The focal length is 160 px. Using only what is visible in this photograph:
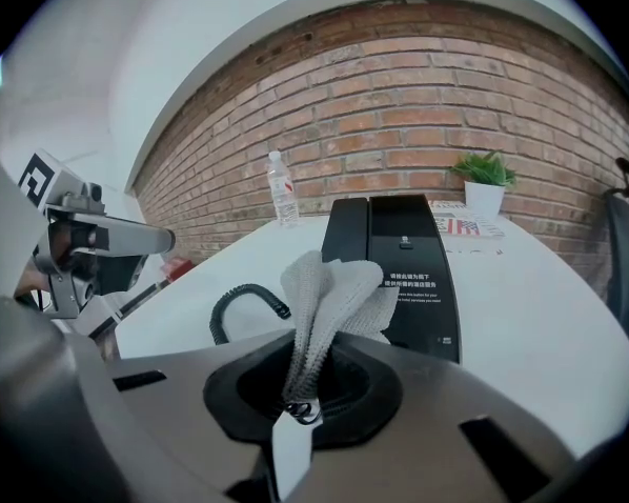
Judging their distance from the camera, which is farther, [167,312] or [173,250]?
[173,250]

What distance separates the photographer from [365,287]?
0.11 m

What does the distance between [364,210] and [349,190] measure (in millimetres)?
336

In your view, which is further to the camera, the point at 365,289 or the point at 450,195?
the point at 450,195

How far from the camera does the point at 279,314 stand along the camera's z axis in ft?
0.57

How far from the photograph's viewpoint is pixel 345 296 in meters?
0.10

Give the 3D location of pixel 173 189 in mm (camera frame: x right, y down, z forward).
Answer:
(-1024, -450, 871)

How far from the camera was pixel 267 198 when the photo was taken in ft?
2.00

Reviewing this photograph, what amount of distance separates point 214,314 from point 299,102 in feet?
1.99

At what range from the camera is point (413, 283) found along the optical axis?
0.12 meters

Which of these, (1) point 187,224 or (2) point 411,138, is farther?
(1) point 187,224

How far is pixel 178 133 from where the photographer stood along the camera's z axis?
618mm

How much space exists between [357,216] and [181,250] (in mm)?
1687

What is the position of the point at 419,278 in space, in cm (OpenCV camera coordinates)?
(8.5, 2.2, 11.7)

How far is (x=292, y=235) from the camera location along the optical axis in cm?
43.0

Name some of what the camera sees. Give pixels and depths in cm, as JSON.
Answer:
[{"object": "cloth", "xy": [331, 293], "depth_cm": 11.0}, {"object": "telephone", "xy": [417, 265], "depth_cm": 12.4}]

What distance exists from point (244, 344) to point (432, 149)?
1.834 feet

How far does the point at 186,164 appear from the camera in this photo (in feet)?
2.31
